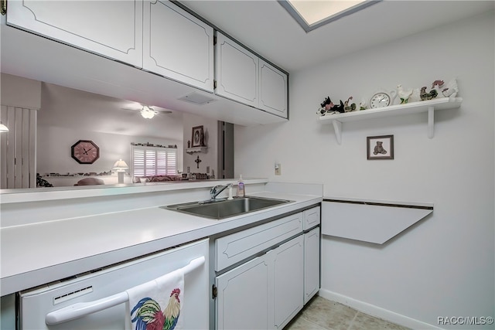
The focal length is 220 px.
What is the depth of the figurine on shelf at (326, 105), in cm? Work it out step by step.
Edge pixels: (327, 96), (327, 112)
Physical size ≈ 14.4 cm
Size in the image = 112 − 96 = 16 px
Depth = focal length × physical size / size in the image = 220 × 14.4 / 16 = 198.0 cm
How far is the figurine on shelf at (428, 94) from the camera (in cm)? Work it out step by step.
Edge pixels: (419, 93), (438, 93)
Physical size ≈ 12.1 cm
Size in the image = 438 − 419 = 19 px
Depth = focal length × physical size / size in the image = 220 × 12.1 / 19 = 140.1 cm
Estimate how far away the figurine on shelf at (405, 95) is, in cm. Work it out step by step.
Edge pixels: (401, 84), (401, 104)
Physical size ≈ 13.7 cm
Size in the image = 104 − 84 = 20 px
Depth = focal length × physical size / size in the image = 220 × 13.7 / 20 = 150.7 cm
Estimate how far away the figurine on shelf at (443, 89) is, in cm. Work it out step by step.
Edge pixels: (431, 88), (458, 88)
Physical size ≈ 17.4 cm
Size in the image = 458 − 431 = 27 px
Depth = focal length × physical size / size in the image = 220 × 17.4 / 27 = 141.8 cm
